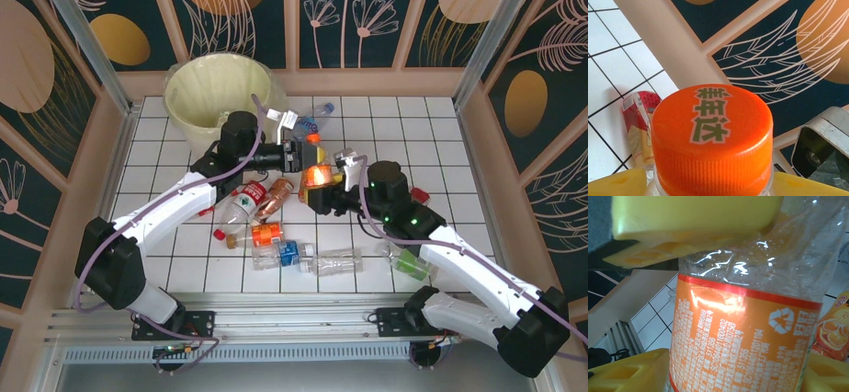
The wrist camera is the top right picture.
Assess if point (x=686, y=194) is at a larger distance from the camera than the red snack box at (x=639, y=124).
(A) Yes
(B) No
B
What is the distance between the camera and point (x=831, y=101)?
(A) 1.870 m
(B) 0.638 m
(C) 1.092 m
B
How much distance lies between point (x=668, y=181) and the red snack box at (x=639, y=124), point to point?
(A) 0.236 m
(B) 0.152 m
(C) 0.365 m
C
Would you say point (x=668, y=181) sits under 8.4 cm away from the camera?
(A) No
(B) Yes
B
